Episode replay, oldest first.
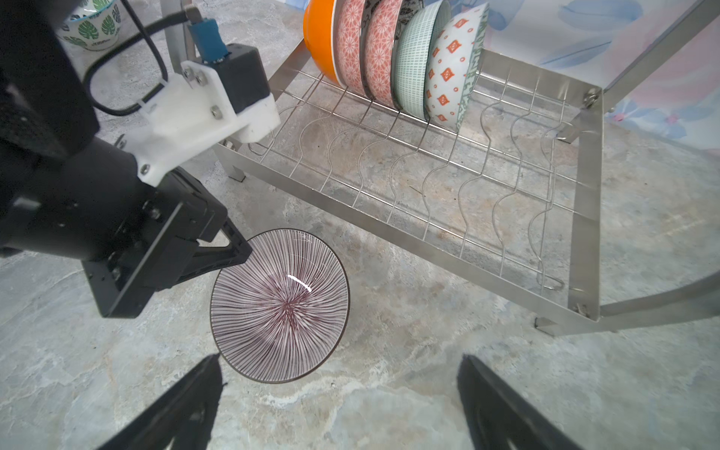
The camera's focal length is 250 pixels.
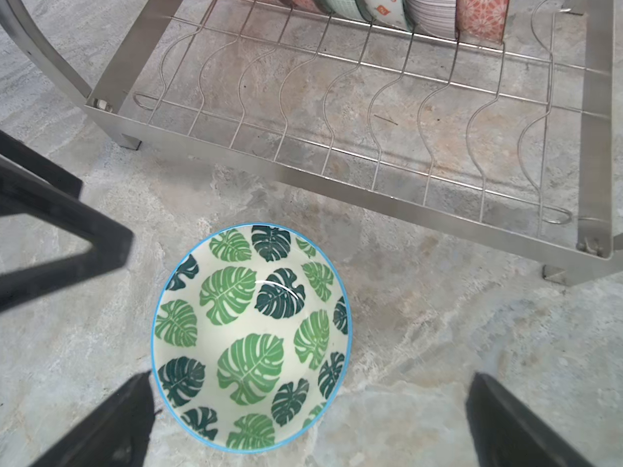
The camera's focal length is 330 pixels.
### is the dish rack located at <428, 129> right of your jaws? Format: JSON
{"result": true}

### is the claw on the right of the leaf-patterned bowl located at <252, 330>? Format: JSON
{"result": true}

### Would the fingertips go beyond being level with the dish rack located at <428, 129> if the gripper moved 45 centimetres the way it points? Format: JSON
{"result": true}

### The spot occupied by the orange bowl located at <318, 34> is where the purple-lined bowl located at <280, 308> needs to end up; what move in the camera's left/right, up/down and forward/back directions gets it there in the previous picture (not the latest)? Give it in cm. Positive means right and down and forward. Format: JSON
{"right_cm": 3.3, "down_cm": -27.4, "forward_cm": 3.8}

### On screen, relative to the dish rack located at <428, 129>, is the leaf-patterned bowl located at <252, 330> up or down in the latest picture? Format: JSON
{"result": "down"}

